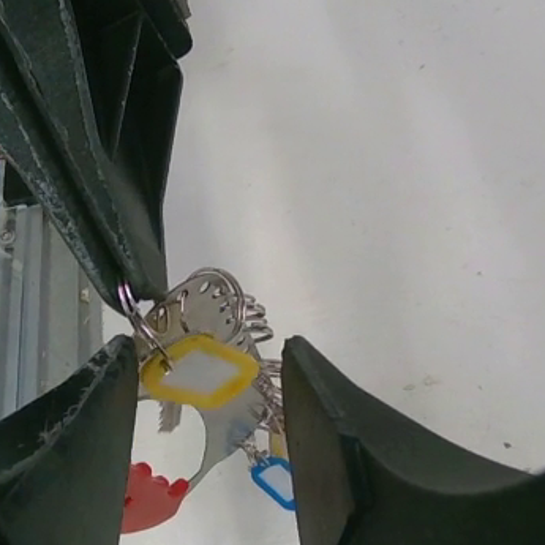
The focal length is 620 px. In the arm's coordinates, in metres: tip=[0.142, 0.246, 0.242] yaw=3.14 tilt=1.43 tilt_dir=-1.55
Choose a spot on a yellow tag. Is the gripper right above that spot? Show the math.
Yellow tag: at (210, 370)
Going straight down, the gripper lands at: (232, 397)
Gap right in the image ≈ -0.004 m
Gap up in the image ≈ 0.004 m
Image right, in the arm's axes = (cos(yaw), sin(yaw)) = (cos(3.14), sin(3.14)) = (-1.000, 0.002)
Image up, in the arm's axes = (-sin(yaw), cos(yaw)) = (-0.002, -1.000)
Move = gap right × image right + gap up × image up = -0.004 × (-1.000, 0.002) + 0.004 × (-0.002, -1.000) = (0.004, -0.004) m
New position = tip + move = (0.142, 0.246) + (0.004, -0.004) = (0.146, 0.242) m
Distance to move = √(0.004² + (-0.004)²) = 0.006 m
Lined up (within 0.02 m)? 0.006 < 0.02, so yes
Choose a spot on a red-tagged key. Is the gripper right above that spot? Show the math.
Red-tagged key: at (152, 499)
Going straight down, the gripper lands at: (232, 397)
Gap right in the image ≈ -0.034 m
Gap up in the image ≈ -0.020 m
Image right, in the arm's axes = (cos(yaw), sin(yaw)) = (cos(3.14), sin(3.14)) = (-1.000, 0.002)
Image up, in the arm's axes = (-sin(yaw), cos(yaw)) = (-0.002, -1.000)
Move = gap right × image right + gap up × image up = -0.034 × (-1.000, 0.002) + (-0.020) × (-0.002, -1.000) = (0.034, 0.020) m
New position = tip + move = (0.142, 0.246) + (0.034, 0.020) = (0.176, 0.266) m
Distance to move = √(0.034² + 0.020²) = 0.039 m
Lined up (within 0.02 m)? 0.039 ≥ 0.02, so no
